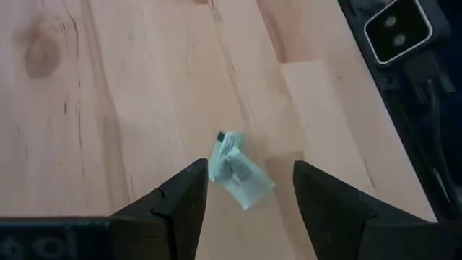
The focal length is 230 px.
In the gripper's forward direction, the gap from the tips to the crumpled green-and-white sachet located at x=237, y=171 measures 34 millimetres.
